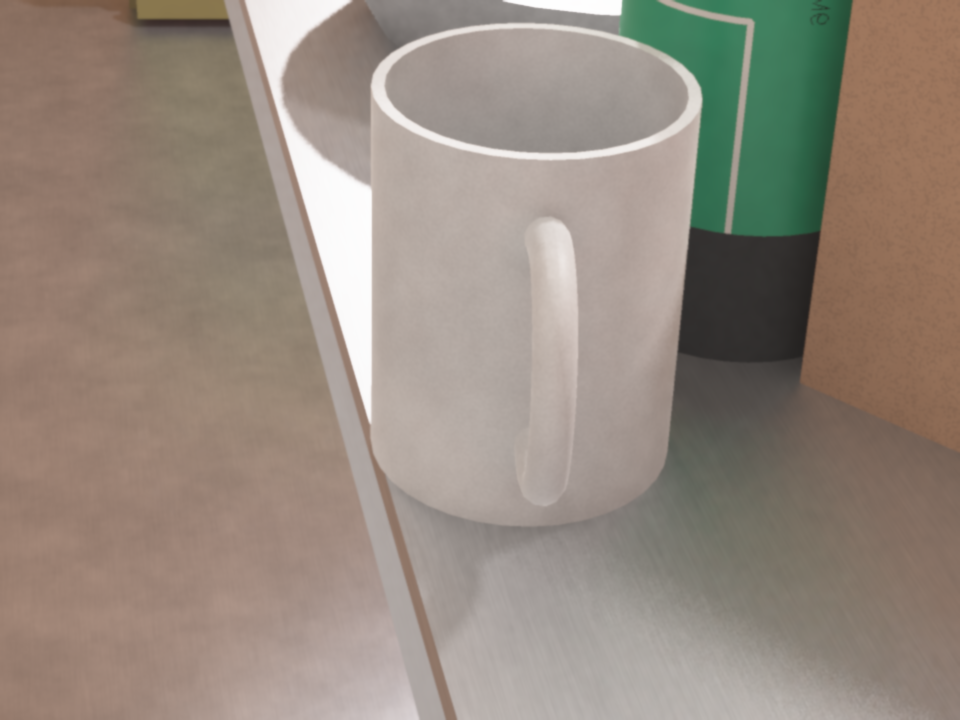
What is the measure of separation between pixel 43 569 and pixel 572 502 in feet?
3.671

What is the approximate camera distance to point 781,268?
1.735 feet

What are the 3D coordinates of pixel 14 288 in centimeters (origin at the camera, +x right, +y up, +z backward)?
(-45.1, 6.9, -189.3)

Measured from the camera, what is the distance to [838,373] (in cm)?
52.6

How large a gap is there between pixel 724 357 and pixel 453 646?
14.5 cm

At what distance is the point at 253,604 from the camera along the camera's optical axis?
1497 mm

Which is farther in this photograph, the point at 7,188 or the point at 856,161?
the point at 7,188

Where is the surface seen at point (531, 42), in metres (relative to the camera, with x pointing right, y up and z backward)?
(0.013, 0.079, -0.489)

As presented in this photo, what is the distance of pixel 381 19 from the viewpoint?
0.720 meters

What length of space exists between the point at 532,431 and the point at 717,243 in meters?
0.126

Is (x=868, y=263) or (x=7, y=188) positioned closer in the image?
(x=868, y=263)

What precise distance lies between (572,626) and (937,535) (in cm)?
9.9

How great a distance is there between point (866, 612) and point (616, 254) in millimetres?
102

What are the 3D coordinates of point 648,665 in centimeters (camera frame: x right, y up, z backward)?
(3.7, -6.8, -43.4)

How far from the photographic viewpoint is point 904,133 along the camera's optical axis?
0.483 meters

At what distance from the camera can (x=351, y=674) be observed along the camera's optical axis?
1432 millimetres

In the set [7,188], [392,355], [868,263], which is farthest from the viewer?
[7,188]

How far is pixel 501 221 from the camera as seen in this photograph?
17.05 inches

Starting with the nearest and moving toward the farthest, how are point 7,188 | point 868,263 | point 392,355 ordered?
point 392,355, point 868,263, point 7,188

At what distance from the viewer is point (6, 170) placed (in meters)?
2.106

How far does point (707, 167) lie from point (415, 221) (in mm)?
105

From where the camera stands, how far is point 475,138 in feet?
1.640

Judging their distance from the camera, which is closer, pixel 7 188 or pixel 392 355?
pixel 392 355
